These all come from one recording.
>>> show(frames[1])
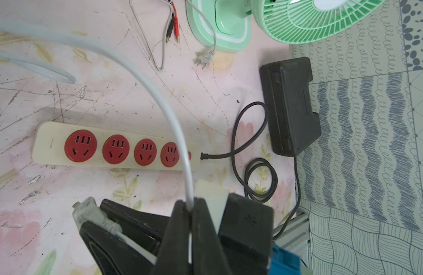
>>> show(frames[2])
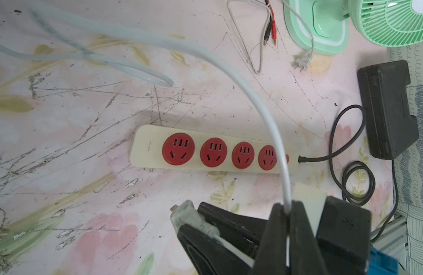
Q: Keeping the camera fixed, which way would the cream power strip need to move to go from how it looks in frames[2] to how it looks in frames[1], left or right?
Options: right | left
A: left
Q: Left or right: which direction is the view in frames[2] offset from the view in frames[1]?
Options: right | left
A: left
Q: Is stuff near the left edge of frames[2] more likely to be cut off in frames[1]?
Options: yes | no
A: yes
